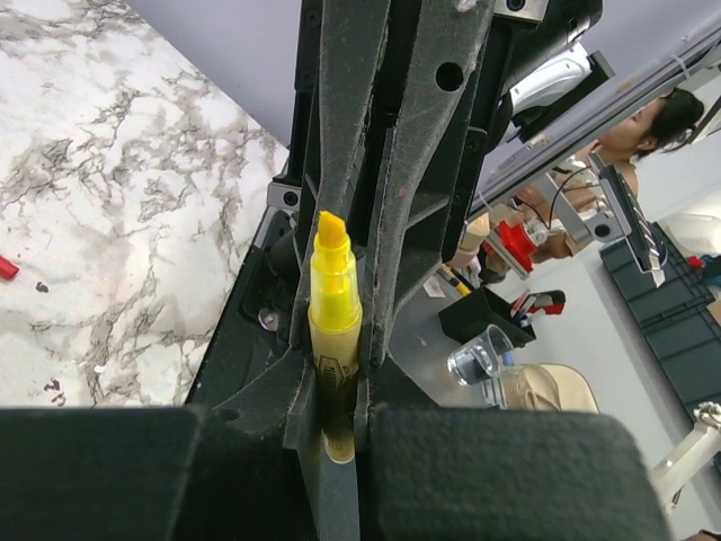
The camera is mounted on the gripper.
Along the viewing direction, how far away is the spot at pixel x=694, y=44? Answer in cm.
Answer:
Roughly 60.6 centimeters.
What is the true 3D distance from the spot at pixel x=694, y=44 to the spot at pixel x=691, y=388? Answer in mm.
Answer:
Roughly 1906 millimeters.
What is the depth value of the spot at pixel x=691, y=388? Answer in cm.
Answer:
Roughly 198.1 centimeters.
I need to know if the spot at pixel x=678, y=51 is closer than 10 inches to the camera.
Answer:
No.
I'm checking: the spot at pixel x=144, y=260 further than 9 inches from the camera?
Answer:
Yes.
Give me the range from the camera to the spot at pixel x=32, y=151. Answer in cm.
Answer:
Roughly 38.7 centimeters.
